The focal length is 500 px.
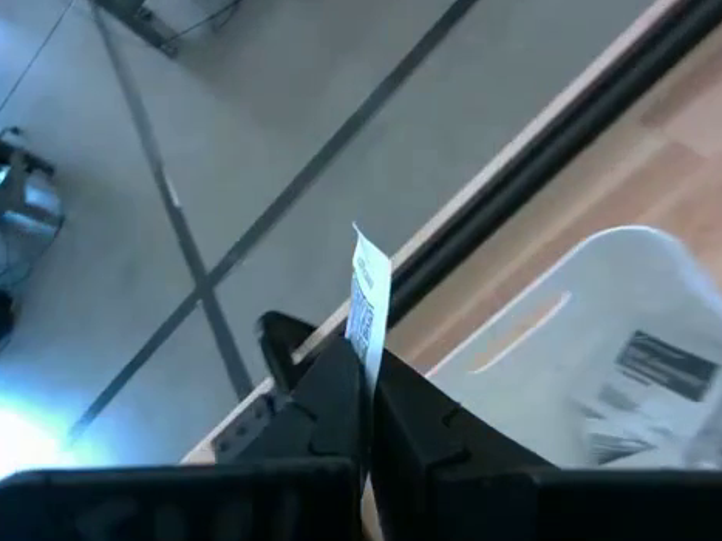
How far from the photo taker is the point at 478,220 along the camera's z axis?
12.28 inches

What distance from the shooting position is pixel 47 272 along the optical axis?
258.0 cm

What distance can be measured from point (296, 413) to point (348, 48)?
74.85 inches

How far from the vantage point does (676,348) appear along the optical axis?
24.3 centimetres

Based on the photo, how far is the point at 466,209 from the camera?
31.7cm

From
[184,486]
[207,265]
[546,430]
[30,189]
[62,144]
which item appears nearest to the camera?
[184,486]

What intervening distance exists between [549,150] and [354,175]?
50.78 inches

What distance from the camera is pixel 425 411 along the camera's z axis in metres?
0.074

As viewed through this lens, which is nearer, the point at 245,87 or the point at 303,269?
the point at 303,269

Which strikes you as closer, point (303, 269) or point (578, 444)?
point (578, 444)

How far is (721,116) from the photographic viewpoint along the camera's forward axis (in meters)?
0.275

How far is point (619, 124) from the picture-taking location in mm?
302

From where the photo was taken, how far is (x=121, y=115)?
2.652 metres

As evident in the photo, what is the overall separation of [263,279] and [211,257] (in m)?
0.314

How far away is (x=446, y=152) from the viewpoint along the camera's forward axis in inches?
55.34

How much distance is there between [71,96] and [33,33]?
3.331 feet

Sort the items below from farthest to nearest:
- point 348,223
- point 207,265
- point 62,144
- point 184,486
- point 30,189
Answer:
point 62,144 > point 30,189 > point 207,265 > point 348,223 > point 184,486

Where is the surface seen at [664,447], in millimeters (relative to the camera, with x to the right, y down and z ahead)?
(132, 78, 228)

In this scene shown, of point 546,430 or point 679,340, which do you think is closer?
point 679,340

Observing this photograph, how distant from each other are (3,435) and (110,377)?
90.5cm

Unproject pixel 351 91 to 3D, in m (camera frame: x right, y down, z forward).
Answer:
(-0.035, -0.603, 1.701)

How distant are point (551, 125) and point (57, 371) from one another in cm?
248.8

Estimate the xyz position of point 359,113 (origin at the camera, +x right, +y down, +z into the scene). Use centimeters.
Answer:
(-0.9, -51.1, 164.4)
